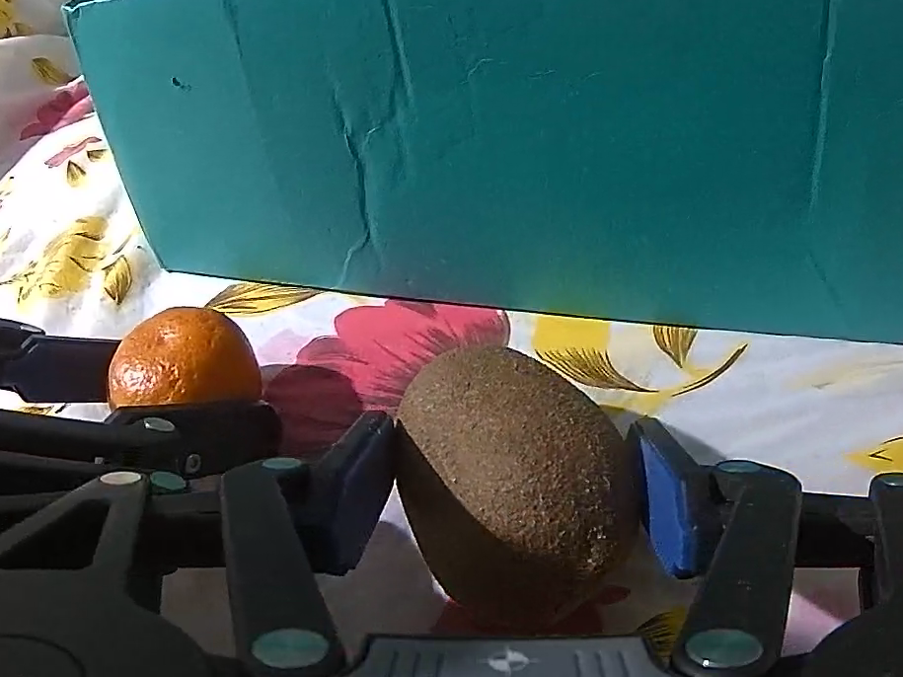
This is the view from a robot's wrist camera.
[request] Rotate the picture so its right edge becomes the top. Is the tangerine at (182, 355) now below or above the brown kiwi at (516, 476)?
a: below b: above
[reply] a
[request] Considering only the brown kiwi at (516, 476) and the tangerine at (182, 355), is the brown kiwi at (516, 476) in the background or the foreground?
a: the foreground b: the background
[reply] a
[request] Turned a quarter turn counterclockwise, would the tangerine at (182, 355) sit above the brown kiwi at (516, 476) in the picture?
a: yes b: no
[reply] b
[request] For the brown kiwi at (516, 476) and the tangerine at (182, 355) to be equally far from the camera by moving only the tangerine at (182, 355), should the tangerine at (182, 355) go away from the camera or toward the camera?
a: away from the camera b: toward the camera
[reply] b
